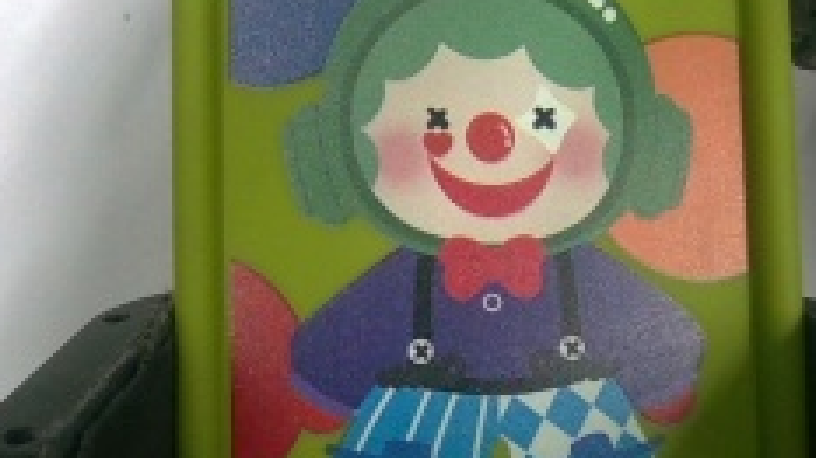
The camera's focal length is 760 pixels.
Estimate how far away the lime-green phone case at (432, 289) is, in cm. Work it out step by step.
Real size ≈ 7.0 cm
Endpoints: (176, 292), (796, 285)
Size in the image = √((796 − 176)² + (292 − 285)²) = 620 px
Depth = focal length × real size ÷ size in the image = 760 × 7.0 ÷ 620 = 8.6 cm
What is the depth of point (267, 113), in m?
0.085
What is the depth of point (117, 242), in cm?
15.6
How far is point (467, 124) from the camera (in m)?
0.086
